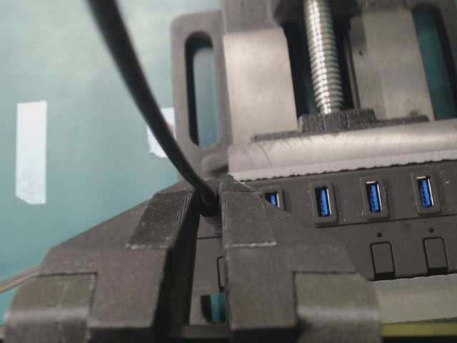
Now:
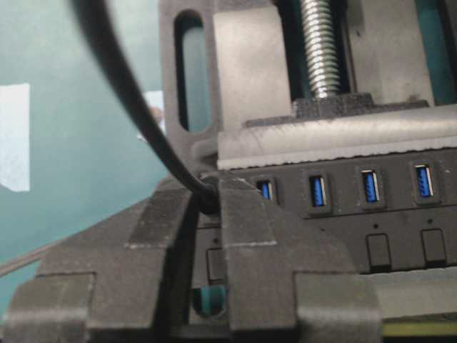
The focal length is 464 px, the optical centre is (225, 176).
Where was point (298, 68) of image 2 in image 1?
[304, 86]
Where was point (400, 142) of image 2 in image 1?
[402, 155]
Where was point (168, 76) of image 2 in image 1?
[179, 93]
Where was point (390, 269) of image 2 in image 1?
[394, 276]
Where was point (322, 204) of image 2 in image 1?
[328, 214]
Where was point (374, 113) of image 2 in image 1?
[376, 127]
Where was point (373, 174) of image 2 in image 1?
[376, 185]
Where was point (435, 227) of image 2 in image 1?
[436, 236]
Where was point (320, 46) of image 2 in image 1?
[324, 64]
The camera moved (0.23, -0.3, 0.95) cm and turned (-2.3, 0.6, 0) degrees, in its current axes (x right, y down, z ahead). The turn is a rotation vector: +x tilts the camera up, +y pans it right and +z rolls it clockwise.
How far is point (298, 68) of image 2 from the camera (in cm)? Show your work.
In image 1: (304, 86)
Lens distortion: small
With the camera's turn undone = (304, 86) rotated by (2.3, -0.6, 0) degrees = (300, 67)
Parallax in x = 300 - 298 = 2 px, too small to triangulate
Estimated depth ≈ 24.2 cm
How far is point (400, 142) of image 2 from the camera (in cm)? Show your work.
In image 1: (402, 155)
Lens distortion: small
With the camera's turn undone = (402, 155) rotated by (2.3, -0.6, 0) degrees = (397, 136)
Parallax in y = 136 - 142 = -6 px, too small to triangulate
Estimated depth ≈ 18.2 cm
